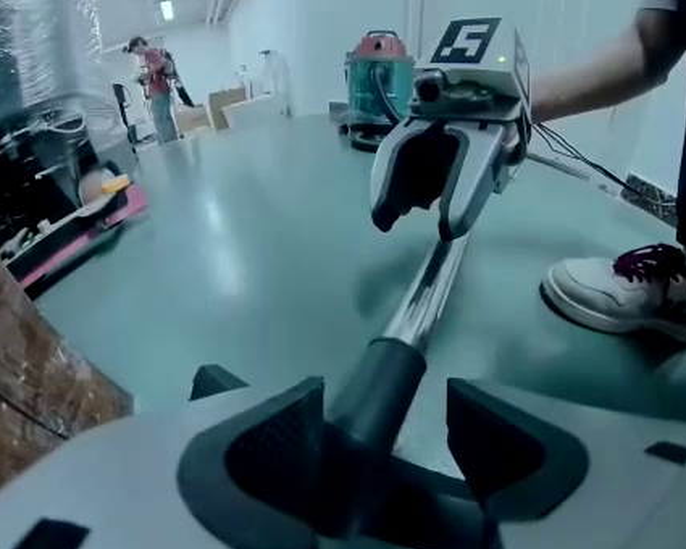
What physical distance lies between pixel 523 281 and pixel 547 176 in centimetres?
64.7

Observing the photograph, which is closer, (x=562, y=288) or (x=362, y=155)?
(x=562, y=288)

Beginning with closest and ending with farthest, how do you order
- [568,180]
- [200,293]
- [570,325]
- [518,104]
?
1. [518,104]
2. [570,325]
3. [200,293]
4. [568,180]

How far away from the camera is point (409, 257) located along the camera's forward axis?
329 millimetres

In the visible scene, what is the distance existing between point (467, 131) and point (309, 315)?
23.2cm

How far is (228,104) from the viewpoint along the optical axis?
118.29 inches

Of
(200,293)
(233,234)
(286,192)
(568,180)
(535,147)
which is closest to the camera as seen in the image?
(200,293)

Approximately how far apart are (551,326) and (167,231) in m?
0.649

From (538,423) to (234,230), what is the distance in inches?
18.13

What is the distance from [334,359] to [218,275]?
209 mm

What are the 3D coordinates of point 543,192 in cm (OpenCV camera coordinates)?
(52.8, -21.9, 49.4)

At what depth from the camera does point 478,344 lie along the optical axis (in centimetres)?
21.6

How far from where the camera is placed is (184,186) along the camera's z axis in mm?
647

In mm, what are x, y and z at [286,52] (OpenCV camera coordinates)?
(-721, -2405, 2101)

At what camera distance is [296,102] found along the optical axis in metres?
2.338

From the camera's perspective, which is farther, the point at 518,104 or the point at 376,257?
the point at 376,257

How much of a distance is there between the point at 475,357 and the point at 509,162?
18.6 cm

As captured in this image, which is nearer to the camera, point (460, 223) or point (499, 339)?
point (460, 223)

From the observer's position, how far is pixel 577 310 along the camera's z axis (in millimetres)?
204

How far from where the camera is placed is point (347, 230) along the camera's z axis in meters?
0.393

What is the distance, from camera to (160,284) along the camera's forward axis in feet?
1.060

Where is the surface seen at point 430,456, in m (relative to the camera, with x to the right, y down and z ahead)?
(0.060, 0.138, 0.151)

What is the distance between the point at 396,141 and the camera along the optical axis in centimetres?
19.5
